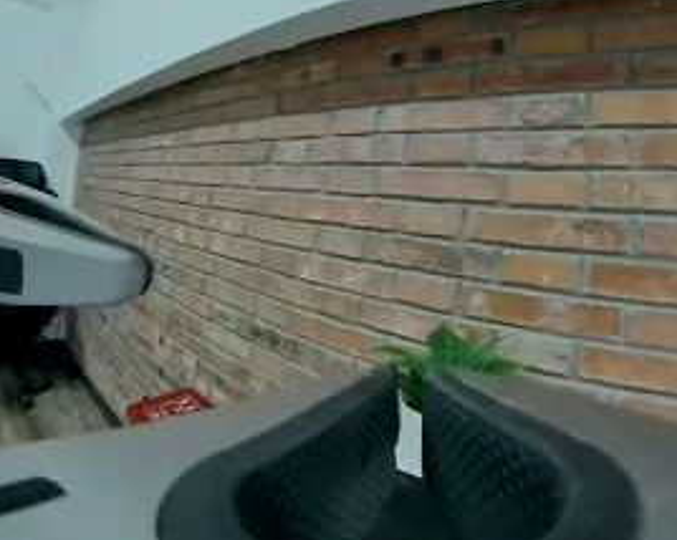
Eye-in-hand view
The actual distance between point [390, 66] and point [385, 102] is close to 7.3 cm.
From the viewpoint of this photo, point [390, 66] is 64.4 cm away.
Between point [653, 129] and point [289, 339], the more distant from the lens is point [289, 339].
